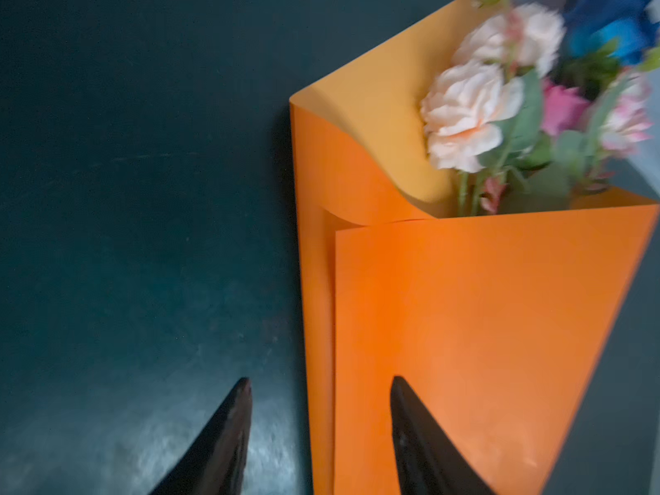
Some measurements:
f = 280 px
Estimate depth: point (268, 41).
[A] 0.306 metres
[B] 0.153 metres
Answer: B
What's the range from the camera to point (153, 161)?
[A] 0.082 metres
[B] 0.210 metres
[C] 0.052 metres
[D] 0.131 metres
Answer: D
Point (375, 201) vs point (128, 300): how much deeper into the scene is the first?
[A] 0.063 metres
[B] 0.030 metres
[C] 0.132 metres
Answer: B
